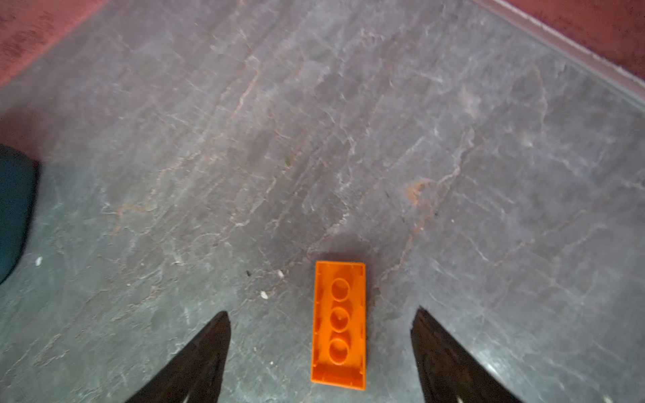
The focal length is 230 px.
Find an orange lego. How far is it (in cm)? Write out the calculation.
Position in the image: (339, 300)
Edges: (313, 324), (365, 326)
Span in the image = √((365 - 313)² + (326 - 324)²) = 52 px
Actual span ≈ 3.2 cm
Distance = focal length · actual span / span in the image = 230 · 3.2 / 52 = 14.2 cm
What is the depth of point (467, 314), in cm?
13.6
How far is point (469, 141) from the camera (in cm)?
16.3
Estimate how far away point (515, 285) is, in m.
0.14
